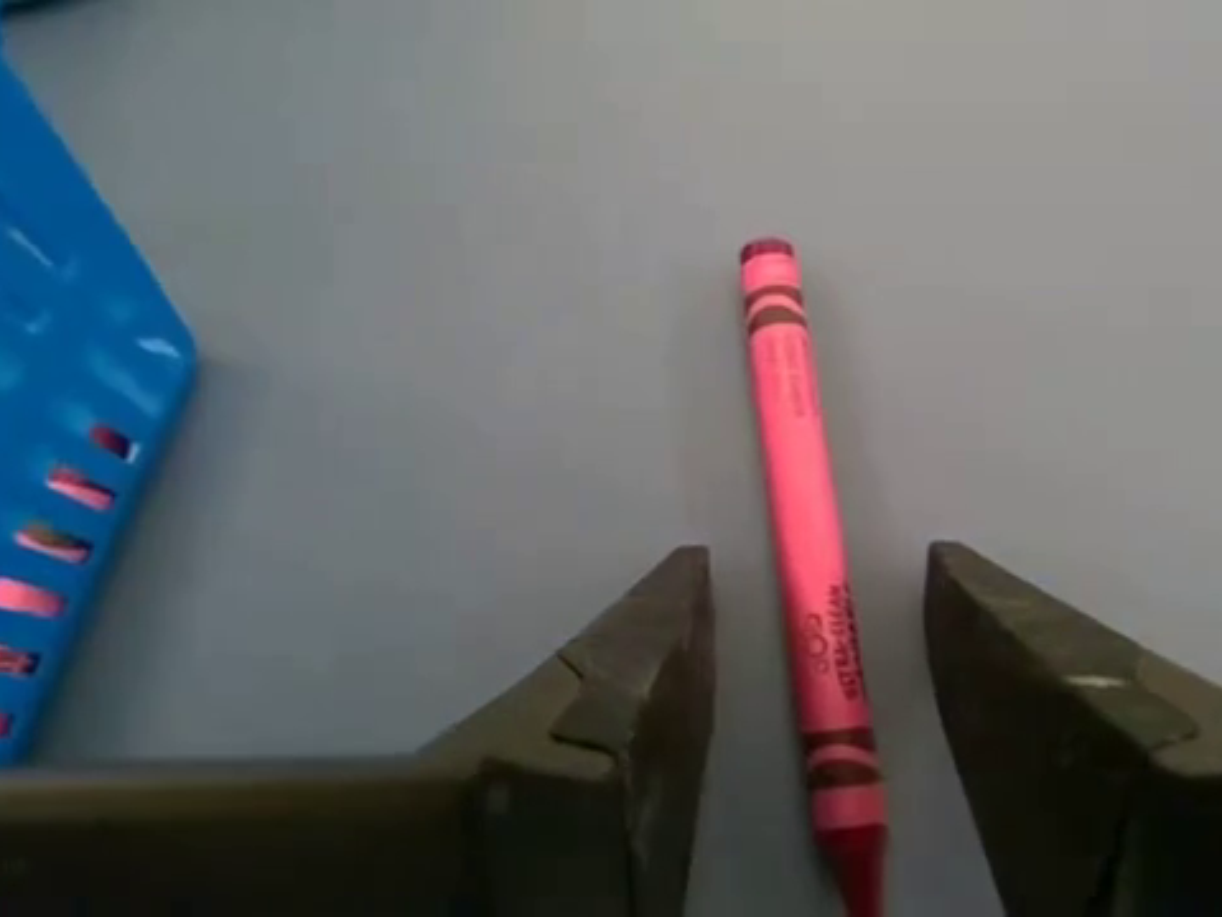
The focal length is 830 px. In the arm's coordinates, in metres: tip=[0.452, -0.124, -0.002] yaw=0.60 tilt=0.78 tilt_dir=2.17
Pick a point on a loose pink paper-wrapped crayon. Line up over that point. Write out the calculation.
Loose pink paper-wrapped crayon: pixel (803, 546)
Where the gripper would land: (816, 595)
Error right in the picture: about -0.002 m
Error up in the picture: about 0.004 m
Picture right, in the arm's axes = (cos(yaw), sin(yaw)) = (cos(0.60), sin(0.60)) = (0.825, 0.565)
Picture up, in the arm's axes = (-sin(yaw), cos(yaw)) = (-0.565, 0.825)
Move = error right * picture right + error up * picture up = -0.002 * (0.825, 0.565) + 0.004 * (-0.565, 0.825) = (-0.004, 0.002) m
Goal = tip + move = (0.452, -0.124) + (-0.004, 0.002) = (0.448, -0.122) m
Length of the move = sqrt((-0.004)^2 + 0.002^2) = 0.004 m
Lined up before moving (within 0.02 m)? 0.004 < 0.02, so yes
